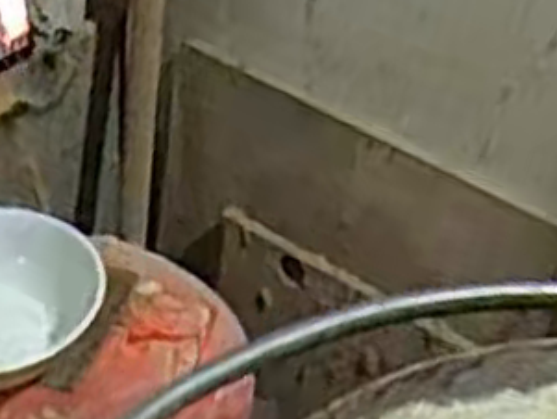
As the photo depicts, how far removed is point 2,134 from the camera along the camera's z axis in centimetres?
127.8

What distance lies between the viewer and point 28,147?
131.0 centimetres

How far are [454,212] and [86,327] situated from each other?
1.476 feet

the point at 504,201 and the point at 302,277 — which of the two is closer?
the point at 504,201

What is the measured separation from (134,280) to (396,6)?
384mm

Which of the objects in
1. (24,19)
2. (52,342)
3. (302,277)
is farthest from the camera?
(302,277)

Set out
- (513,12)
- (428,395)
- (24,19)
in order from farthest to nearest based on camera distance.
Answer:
(24,19) → (513,12) → (428,395)

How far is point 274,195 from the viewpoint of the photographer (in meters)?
1.36

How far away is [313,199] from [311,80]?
0.12 metres

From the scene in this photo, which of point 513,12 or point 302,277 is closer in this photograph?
point 513,12

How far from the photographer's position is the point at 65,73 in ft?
4.32

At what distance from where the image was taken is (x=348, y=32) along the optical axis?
125.2 centimetres

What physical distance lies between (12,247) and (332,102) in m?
0.43

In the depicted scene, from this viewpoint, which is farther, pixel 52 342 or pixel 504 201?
pixel 504 201

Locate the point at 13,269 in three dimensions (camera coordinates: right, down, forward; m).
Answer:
(-0.203, 0.046, 0.968)

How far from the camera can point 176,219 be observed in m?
1.45

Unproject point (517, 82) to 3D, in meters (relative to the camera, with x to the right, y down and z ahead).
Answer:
(0.213, -0.113, 1.159)

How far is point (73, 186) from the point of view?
1.37 meters

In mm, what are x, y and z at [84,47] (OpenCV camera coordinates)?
(-203, -170, 1327)

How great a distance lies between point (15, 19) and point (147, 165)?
25.4cm

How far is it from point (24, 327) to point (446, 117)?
0.47 metres

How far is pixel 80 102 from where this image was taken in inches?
53.23

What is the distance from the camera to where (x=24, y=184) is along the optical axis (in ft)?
4.33
